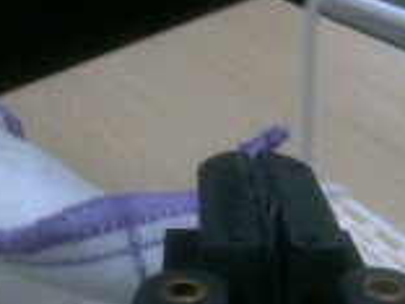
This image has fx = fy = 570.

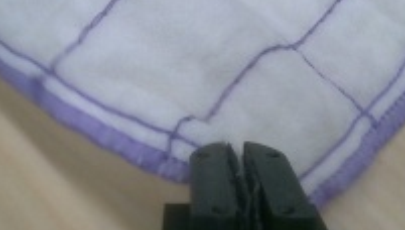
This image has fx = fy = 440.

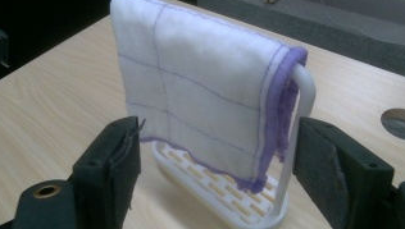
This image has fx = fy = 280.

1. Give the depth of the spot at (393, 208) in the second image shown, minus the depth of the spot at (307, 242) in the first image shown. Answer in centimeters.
5.9 centimetres
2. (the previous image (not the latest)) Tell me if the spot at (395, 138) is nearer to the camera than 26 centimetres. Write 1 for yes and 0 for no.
1
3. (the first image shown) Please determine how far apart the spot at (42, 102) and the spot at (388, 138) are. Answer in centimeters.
34.3 centimetres
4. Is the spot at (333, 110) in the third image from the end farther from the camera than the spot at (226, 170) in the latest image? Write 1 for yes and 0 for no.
1
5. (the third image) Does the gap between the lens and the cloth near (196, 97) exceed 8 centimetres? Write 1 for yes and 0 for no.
1
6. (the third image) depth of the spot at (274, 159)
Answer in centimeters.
32.3 centimetres
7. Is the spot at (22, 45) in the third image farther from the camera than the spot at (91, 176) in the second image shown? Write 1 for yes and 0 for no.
1
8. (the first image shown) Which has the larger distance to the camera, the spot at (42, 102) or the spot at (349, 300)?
the spot at (42, 102)
